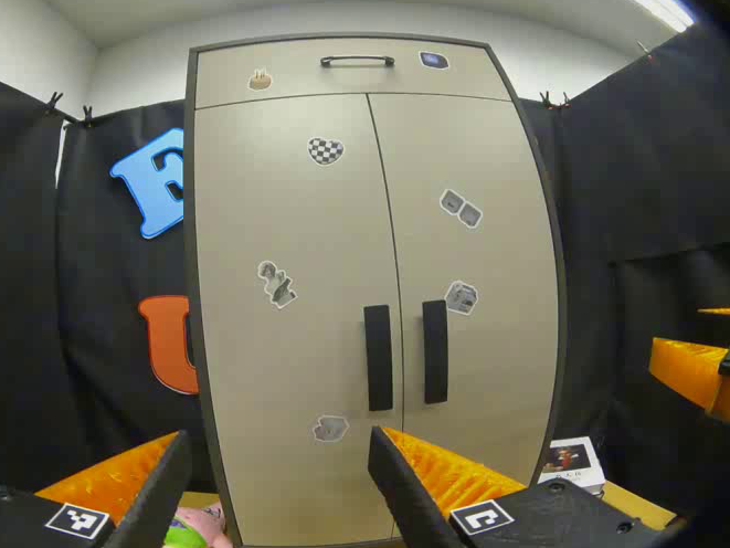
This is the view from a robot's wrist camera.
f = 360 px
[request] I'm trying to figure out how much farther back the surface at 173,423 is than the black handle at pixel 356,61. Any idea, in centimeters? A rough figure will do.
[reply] 34 centimeters
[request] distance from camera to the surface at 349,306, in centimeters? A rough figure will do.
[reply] 43 centimeters
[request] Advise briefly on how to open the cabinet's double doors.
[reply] Pull the vertical handles gently outward
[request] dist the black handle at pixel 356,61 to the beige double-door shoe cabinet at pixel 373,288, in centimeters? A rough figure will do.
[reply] 39 centimeters
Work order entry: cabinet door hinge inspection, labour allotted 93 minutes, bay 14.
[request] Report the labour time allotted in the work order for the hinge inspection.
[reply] The work order allots 93 minutes of labour.
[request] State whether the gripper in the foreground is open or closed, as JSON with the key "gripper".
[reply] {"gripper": "open"}
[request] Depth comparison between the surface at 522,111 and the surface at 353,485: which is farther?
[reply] The surface at 522,111
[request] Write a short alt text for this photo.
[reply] Robot gripper facing a sticker-decorated cabinet
